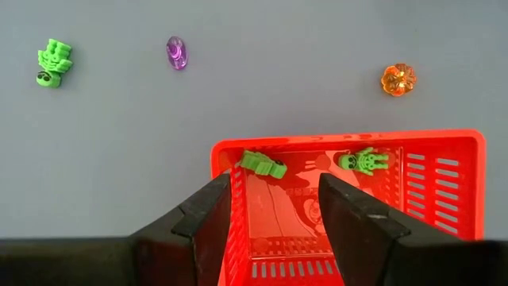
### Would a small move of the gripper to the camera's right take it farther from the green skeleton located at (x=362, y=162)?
No.

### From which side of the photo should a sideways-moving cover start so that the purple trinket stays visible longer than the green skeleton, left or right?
Right.

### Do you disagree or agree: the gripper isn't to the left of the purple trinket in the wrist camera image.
Agree.

